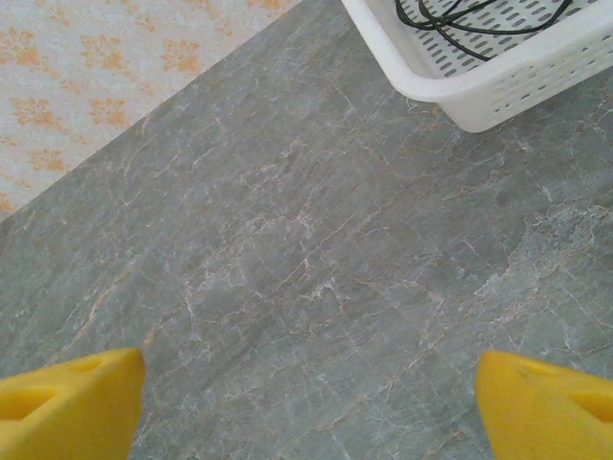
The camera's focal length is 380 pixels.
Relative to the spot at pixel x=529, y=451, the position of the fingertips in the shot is higher.
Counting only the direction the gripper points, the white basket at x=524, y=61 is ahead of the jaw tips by 135 millimeters.
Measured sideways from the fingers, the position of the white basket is 107 millimeters right.
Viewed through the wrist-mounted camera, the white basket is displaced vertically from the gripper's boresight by 66 millimeters up.
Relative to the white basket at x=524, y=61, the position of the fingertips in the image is lower.
